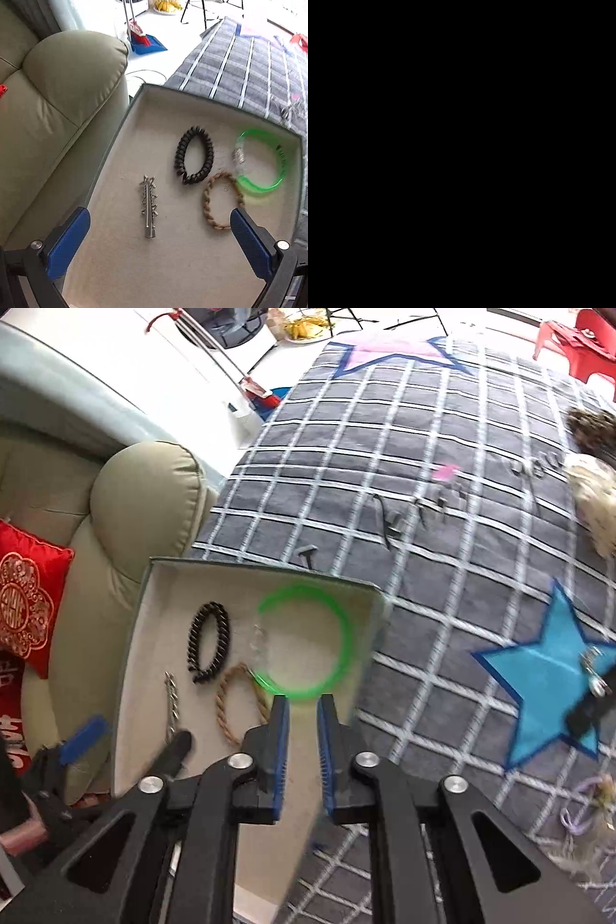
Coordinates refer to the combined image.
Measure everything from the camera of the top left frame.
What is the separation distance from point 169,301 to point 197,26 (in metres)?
1.747

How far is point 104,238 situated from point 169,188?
8.7cm

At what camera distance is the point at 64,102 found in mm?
340

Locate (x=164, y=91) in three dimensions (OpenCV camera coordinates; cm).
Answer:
(1.2, -7.3, 19.0)

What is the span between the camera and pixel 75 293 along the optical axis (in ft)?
0.437

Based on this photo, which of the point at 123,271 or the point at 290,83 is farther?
the point at 290,83

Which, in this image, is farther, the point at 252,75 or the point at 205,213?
the point at 252,75

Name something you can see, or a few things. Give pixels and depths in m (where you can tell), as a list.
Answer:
- beige armchair [33,124]: 0.327 m
- braided tan band [221,201]
- shallow beige-lined box [185,288]: 0.134 m
- green bangle [262,161]
- black spiral hair tie [193,155]
- silver hair clip [148,205]: 0.166 m

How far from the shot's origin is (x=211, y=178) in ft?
0.564

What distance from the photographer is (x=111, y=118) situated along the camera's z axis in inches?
19.53

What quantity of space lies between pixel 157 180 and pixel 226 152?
8.4 centimetres

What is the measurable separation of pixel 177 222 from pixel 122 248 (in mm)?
63

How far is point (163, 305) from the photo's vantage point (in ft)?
0.422

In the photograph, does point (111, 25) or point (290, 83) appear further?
point (111, 25)

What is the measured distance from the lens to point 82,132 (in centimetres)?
43.2

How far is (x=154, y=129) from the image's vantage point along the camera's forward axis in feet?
0.657

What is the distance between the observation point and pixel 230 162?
179 mm

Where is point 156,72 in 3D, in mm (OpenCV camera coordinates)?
(16, -514, 994)
